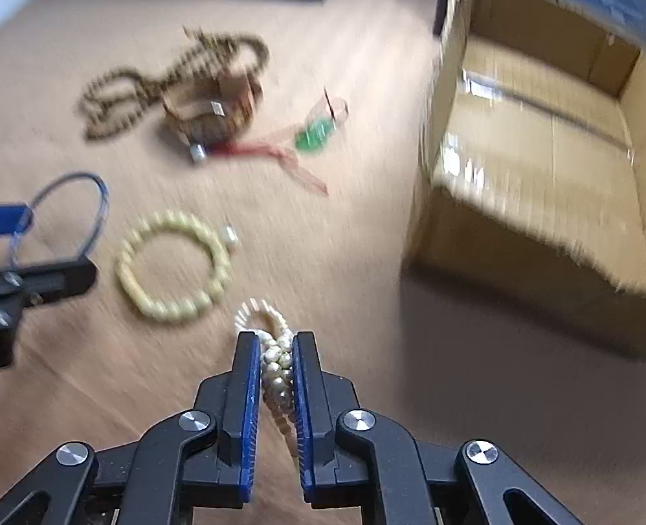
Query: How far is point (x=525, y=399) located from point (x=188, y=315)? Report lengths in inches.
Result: roughly 6.4 inches
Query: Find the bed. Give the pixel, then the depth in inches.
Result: not in view
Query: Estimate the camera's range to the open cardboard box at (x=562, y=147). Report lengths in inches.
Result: roughly 9.0 inches
